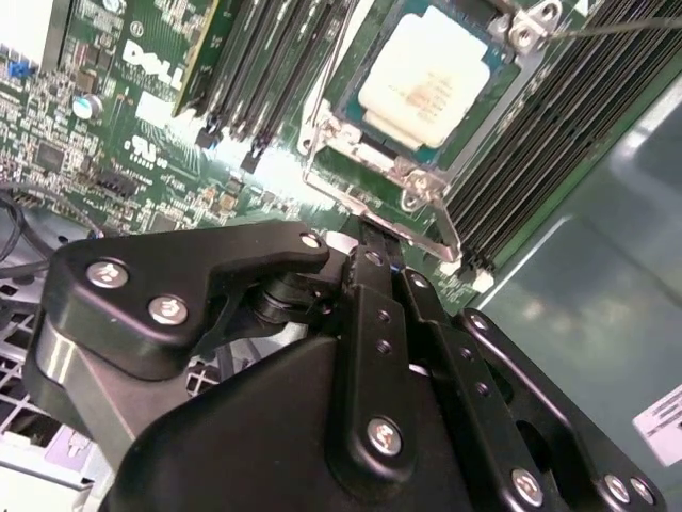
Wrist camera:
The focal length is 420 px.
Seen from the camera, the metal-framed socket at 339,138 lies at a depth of 187 mm.
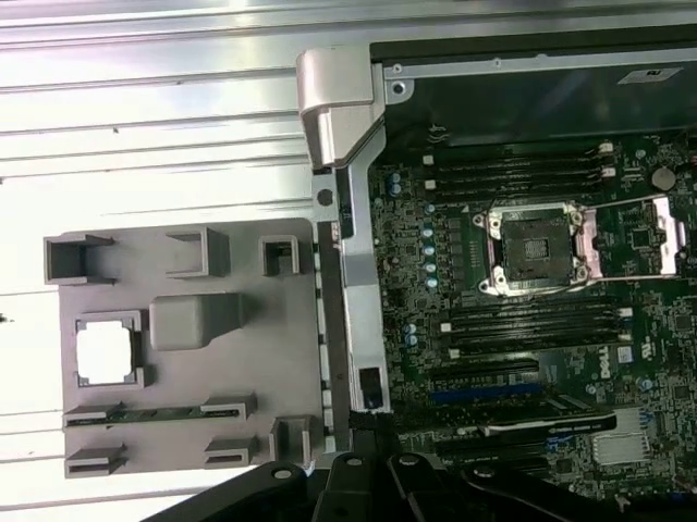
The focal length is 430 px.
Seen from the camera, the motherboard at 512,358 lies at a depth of 358 mm.
